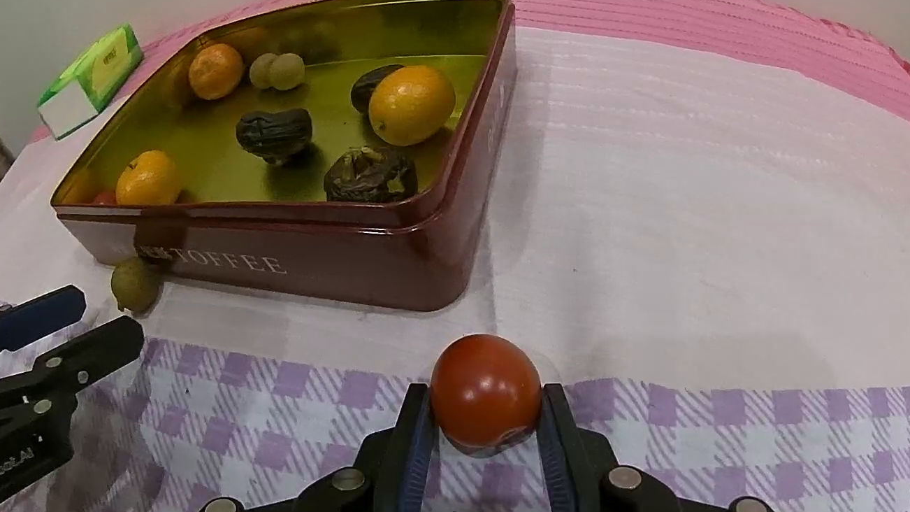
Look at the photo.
Q1. Once the picture is rotated 180 degrees, which would have the smaller top-origin y pixel value, the round fruit at (484, 391) or the dark wrinkled fruit at (364, 176)? Answer in JSON.
A1. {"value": "the round fruit"}

Q2. Which of the dark wrinkled fruit at (364, 176) or the round fruit at (484, 391) sits with a smaller gap to the image's lower border? Answer in JSON.
A2. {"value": "the round fruit"}

